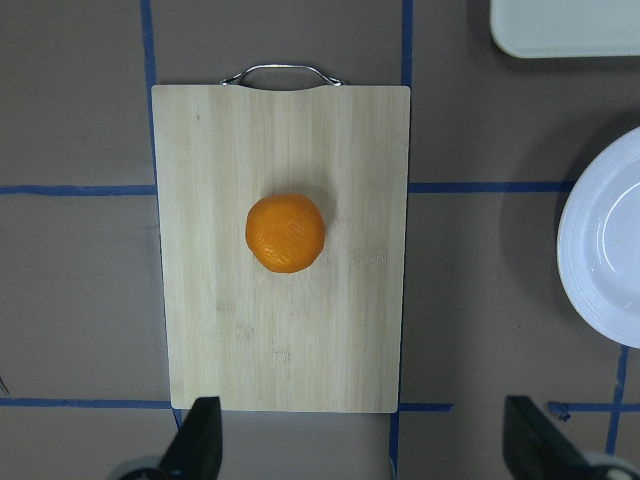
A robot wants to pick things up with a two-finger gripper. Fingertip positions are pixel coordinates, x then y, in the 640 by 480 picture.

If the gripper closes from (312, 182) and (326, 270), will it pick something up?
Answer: No

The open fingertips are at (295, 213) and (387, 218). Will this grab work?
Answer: No

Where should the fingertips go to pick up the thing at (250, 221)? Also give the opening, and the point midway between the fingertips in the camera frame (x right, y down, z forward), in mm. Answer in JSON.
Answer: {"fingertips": [[240, 206], [329, 255]], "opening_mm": 90, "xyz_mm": [-33, -10, 414]}

